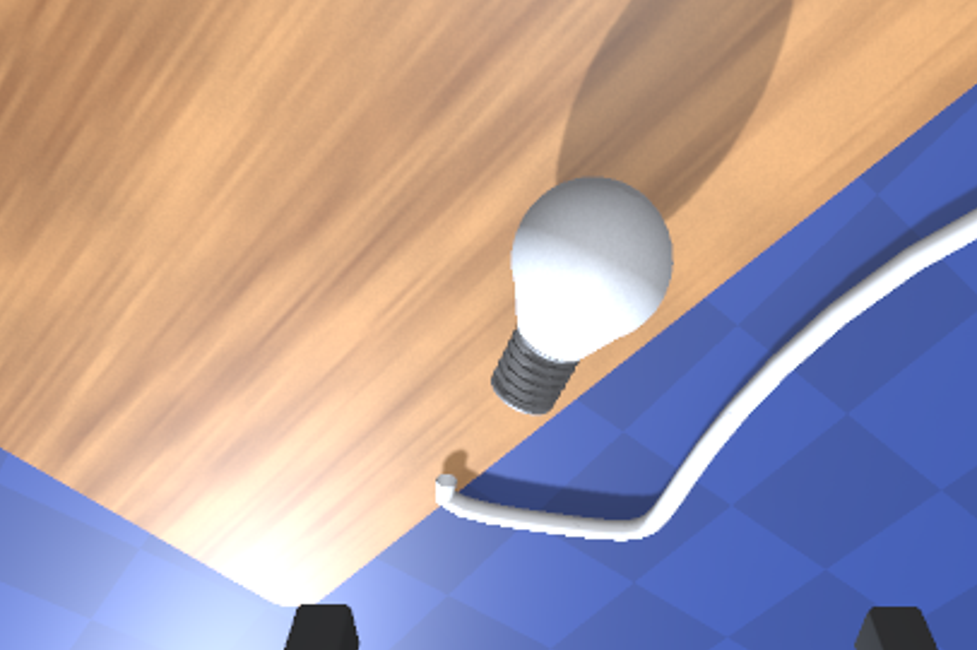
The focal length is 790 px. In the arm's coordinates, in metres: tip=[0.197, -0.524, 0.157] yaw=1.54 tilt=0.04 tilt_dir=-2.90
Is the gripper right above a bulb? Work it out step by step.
Bulb: at (578, 282)
Where the gripper would land: (595, 353)
Error right in the picture ≈ -0.005 m
Error up in the picture ≈ 0.036 m
Picture right, in the arm's axes = (cos(yaw), sin(yaw)) = (cos(1.54), sin(1.54)) = (0.031, 1.000)
Picture up, in the arm's axes = (-sin(yaw), cos(yaw)) = (-1.000, 0.031)
Move = error right * picture right + error up * picture up = -0.005 * (0.031, 1.000) + 0.036 * (-1.000, 0.031) = (-0.036, -0.004) m
Goal = tip + move = (0.197, -0.524) + (-0.036, -0.004) = (0.161, -0.528) m
Length of the move = sqrt((-0.036)^2 + (-0.004)^2) = 0.036 m
Lined up (within 0.02 m)? 0.036 >= 0.02, so no
